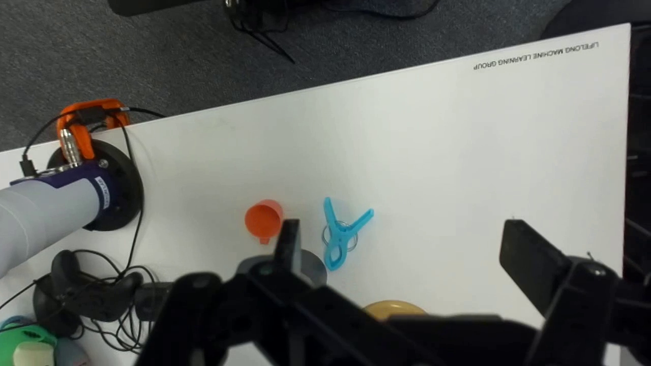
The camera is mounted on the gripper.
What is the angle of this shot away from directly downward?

about 20°

